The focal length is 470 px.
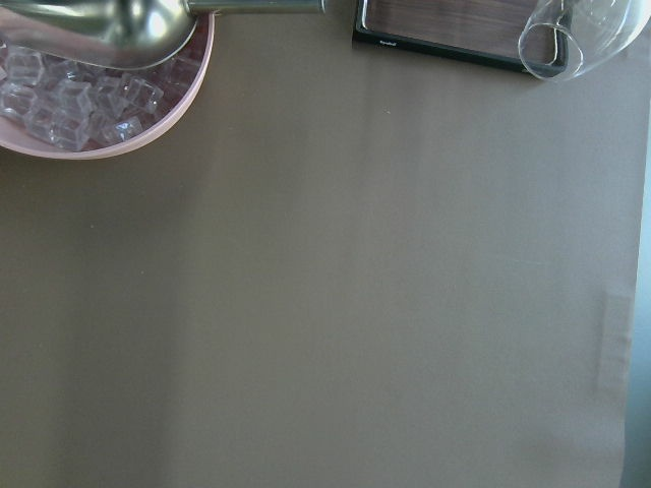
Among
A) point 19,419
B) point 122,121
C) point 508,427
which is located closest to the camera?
point 122,121

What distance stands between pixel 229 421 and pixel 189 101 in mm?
271

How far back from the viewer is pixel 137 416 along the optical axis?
0.404 m

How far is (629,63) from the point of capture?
49.0 cm

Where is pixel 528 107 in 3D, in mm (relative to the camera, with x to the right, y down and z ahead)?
(202, -136, 471)

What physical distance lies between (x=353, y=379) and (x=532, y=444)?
188mm

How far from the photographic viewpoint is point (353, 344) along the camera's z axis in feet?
1.422

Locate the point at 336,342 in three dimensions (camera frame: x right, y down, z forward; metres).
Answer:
(0.009, 0.091, 0.431)

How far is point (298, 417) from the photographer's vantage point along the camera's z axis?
42.3cm

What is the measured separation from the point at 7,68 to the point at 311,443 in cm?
39.2

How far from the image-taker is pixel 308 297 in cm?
43.0

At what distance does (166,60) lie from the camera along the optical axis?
1.165 ft

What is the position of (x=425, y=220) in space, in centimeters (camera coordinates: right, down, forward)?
(9.5, -2.1, 45.0)

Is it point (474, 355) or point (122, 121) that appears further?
point (474, 355)

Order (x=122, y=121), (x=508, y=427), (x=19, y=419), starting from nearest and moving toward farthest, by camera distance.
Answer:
1. (x=122, y=121)
2. (x=19, y=419)
3. (x=508, y=427)

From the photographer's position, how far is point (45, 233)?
0.401 meters

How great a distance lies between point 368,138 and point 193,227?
0.595 feet

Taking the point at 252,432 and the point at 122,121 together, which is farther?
the point at 252,432

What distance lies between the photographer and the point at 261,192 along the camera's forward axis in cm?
42.9

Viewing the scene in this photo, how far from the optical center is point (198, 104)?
425 mm

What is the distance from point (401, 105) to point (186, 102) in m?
0.211

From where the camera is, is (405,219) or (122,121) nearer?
(122,121)

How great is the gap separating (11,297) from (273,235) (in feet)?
0.738
